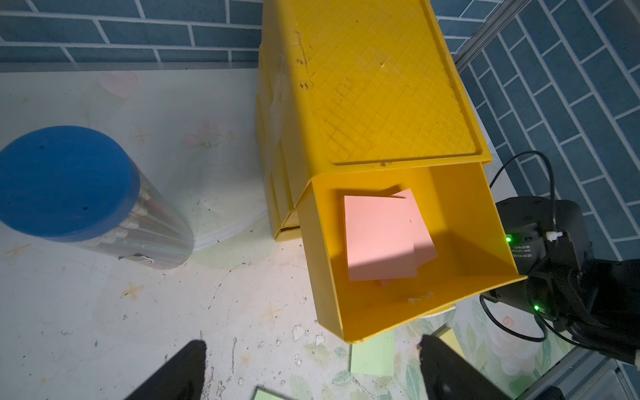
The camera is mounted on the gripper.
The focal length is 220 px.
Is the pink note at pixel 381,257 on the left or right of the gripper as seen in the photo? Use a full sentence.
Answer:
From the hand's current position, the pink note at pixel 381,257 is to the right.
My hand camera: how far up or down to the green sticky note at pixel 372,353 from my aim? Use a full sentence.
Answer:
Seen from the wrist camera, the green sticky note at pixel 372,353 sits off the gripper axis vertically, at 25.8 cm down.
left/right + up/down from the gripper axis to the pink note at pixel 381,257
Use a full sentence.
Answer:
In the gripper's own frame, pointing the fingers straight at the pink note at pixel 381,257 calls for a shift of 6.6 cm to the right and 4.5 cm down.
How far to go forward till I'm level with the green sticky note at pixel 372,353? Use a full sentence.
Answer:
The gripper's remaining advance to be level with the green sticky note at pixel 372,353 is 16.3 cm.
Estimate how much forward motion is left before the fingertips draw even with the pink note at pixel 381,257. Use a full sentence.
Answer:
The axial distance from the jaws to the pink note at pixel 381,257 is 11.3 cm.
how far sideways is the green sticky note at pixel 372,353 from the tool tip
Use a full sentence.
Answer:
The left/right gap between the gripper fingers and the green sticky note at pixel 372,353 measures 9.4 cm to the right.
